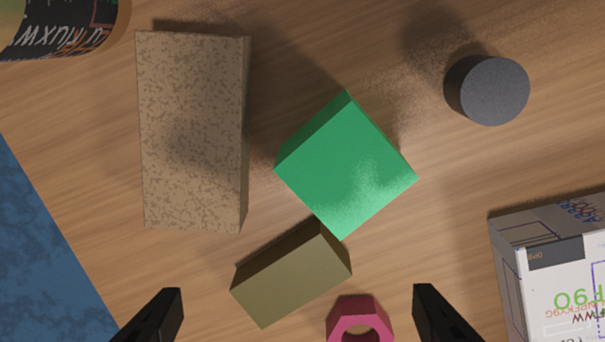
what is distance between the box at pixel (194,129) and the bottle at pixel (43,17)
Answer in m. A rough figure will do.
Roughly 0.07 m in a straight line.
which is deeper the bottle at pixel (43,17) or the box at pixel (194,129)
That's the box.
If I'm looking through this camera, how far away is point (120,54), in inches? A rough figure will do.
About 8 in from the camera.
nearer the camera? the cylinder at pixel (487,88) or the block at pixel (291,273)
That would be the cylinder.
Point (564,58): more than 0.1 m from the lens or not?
yes
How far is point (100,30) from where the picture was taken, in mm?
Looks like 185 mm.
